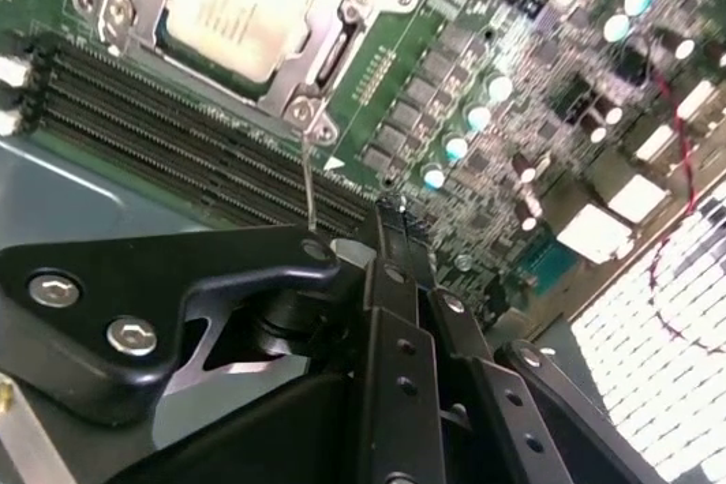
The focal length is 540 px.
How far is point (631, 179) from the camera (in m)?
0.188
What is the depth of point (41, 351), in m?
0.067
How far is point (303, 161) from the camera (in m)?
0.216
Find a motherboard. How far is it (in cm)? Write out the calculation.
Position in the image: (475, 85)
Endpoints: (0, 134), (706, 134)
Span in pixels = 706 - 0 = 706 px
Physical span ≈ 25.2 cm
Distance from the camera = focal length × physical span / span in pixels = 540 × 25.2 / 706 = 19.3 cm
